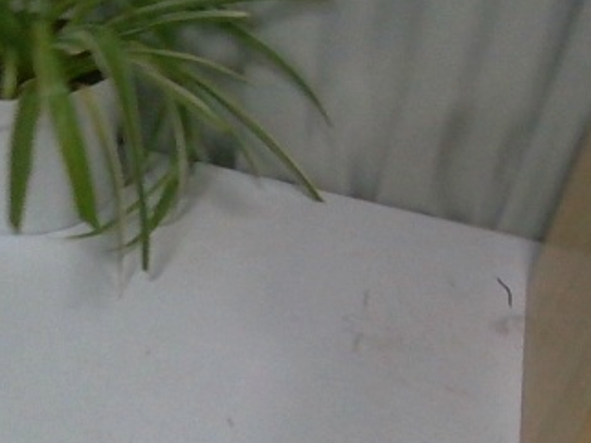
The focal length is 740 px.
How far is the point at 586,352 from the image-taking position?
0.379 m

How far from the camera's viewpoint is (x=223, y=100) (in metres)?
0.631

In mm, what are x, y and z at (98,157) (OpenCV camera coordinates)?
(-144, -46, 554)

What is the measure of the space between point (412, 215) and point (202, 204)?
19.6 centimetres

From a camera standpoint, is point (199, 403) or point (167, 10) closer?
point (199, 403)

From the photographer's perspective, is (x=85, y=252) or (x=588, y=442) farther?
(x=85, y=252)

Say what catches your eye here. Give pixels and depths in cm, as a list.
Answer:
- table (206,434): 46.7 cm

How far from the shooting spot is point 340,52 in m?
0.621

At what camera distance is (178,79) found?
58.6cm

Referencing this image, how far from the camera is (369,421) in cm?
49.1

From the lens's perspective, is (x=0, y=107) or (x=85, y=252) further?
(x=85, y=252)

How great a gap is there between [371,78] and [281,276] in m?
0.182

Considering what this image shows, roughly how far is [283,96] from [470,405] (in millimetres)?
310

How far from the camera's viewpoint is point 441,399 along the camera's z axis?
0.514 meters

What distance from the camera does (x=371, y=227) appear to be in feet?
2.212

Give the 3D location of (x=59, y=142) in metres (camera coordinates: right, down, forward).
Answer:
(-0.152, -0.050, 0.491)

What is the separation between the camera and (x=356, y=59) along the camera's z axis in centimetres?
62.0

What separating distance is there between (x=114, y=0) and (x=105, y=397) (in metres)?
0.311
